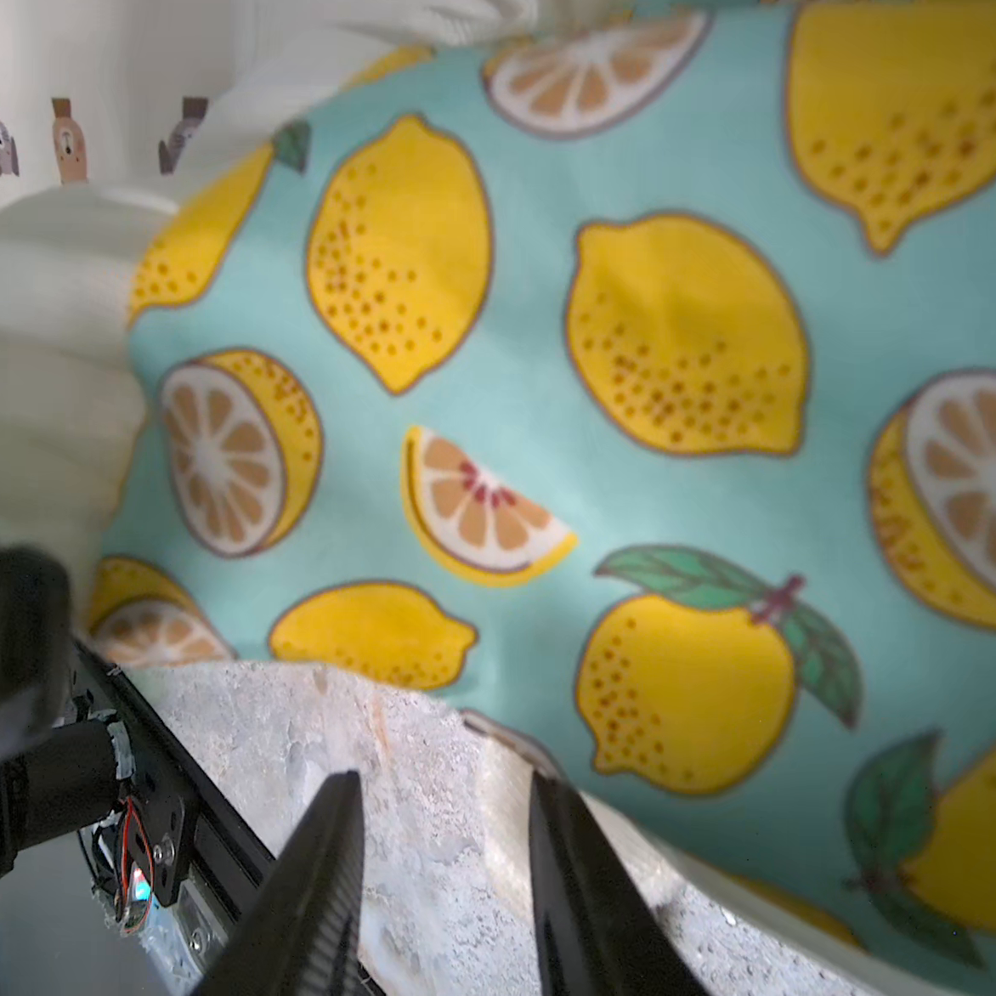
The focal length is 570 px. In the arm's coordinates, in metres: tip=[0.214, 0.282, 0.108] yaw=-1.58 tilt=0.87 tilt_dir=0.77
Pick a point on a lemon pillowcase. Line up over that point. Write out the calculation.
Lemon pillowcase: pixel (682, 360)
Spot straight below the gripper: (651, 693)
Offset right in the image ≈ 0.046 m
Offset up in the image ≈ 0.058 m
Image right, in the arm's axes = (cos(yaw), sin(yaw)) = (cos(-1.58), sin(-1.58)) = (-0.009, -1.000)
Image up, in the arm's axes = (-sin(yaw), cos(yaw)) = (1.000, -0.009)
Move = offset right × image right + offset up × image up = 0.046 × (-0.009, -1.000) + 0.058 × (1.000, -0.009) = (0.058, -0.047) m
New position = tip + move = (0.214, 0.282) + (0.058, -0.047) = (0.272, 0.235) m
Distance to move = √(0.058² + (-0.047)²) = 0.075 m
Lined up before the move (within 0.02 m)? 0.075 ≥ 0.02, so no
